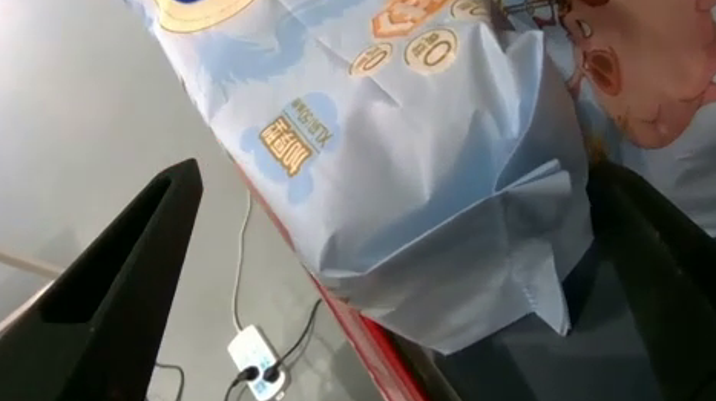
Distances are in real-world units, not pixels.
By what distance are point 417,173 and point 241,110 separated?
0.170 feet

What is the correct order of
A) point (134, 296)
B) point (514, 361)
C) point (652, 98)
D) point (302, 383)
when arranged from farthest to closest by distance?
point (302, 383) → point (514, 361) → point (652, 98) → point (134, 296)

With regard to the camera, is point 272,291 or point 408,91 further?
point 272,291

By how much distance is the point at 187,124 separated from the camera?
1623 mm

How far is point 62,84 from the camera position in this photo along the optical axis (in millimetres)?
2021

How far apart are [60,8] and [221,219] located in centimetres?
155.2

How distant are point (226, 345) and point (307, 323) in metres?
0.248

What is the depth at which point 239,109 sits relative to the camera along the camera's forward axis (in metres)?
0.126

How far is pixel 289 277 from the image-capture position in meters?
1.259

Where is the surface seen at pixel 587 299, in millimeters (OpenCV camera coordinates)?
(78, 34, 170)

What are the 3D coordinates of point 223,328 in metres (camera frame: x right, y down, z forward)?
(-0.350, 0.335, 1.304)

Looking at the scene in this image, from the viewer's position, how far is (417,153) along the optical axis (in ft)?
0.325

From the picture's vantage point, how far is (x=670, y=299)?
88 mm

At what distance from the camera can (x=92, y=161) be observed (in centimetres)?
177.0

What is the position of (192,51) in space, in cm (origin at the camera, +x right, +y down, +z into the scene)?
(-4.8, -4.4, 14.6)

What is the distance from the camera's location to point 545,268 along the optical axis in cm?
14.0

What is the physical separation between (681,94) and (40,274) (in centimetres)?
183.7

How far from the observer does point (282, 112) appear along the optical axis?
0.117 m

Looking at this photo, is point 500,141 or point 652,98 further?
point 652,98

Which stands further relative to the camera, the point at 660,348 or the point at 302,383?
the point at 302,383

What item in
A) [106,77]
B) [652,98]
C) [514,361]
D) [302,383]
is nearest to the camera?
[652,98]

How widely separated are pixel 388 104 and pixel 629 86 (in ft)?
0.248

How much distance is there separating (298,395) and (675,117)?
112.9 cm
